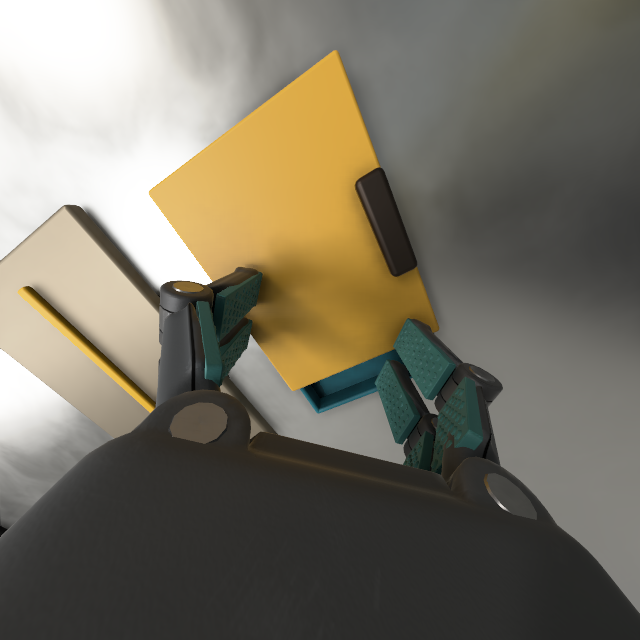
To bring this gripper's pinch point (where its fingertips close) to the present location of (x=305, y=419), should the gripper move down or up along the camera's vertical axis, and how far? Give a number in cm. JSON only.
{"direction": "down", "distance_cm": 7.6}

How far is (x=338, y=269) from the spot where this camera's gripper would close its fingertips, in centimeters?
4.1

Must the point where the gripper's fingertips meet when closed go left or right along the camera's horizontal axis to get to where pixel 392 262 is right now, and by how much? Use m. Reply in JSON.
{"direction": "right", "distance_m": 0.034}

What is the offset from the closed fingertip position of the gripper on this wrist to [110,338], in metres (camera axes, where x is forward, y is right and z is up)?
(0.032, -0.151, -0.001)

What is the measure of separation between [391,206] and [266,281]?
7.3 cm

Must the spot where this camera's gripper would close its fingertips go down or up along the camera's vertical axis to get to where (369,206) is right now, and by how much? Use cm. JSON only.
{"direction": "up", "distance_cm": 6.4}

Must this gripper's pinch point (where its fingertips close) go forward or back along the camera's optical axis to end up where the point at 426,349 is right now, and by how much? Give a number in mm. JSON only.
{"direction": "back", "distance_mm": 23}

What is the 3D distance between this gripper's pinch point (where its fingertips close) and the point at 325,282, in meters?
0.03

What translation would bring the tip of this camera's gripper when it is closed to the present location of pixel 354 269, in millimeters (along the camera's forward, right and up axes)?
(-7, 16, 39)

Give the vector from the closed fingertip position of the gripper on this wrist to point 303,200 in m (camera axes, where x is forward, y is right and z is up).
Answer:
(-0.019, -0.010, 0.070)

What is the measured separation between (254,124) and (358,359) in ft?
0.43

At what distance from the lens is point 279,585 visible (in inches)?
0.85

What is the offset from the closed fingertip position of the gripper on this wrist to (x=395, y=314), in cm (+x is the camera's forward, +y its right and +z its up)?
(0.3, 4.2, 1.5)

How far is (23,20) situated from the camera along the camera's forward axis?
104mm

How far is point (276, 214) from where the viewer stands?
0.11m

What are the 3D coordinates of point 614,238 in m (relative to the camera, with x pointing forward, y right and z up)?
(0.134, 0.176, 0.049)

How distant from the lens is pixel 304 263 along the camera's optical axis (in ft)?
0.40

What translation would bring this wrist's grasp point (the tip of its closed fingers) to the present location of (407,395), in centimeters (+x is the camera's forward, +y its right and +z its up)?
(-1.4, 4.2, -2.6)

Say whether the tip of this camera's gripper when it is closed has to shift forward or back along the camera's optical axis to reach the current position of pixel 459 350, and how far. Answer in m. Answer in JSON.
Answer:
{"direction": "forward", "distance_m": 0.039}

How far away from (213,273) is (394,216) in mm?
98
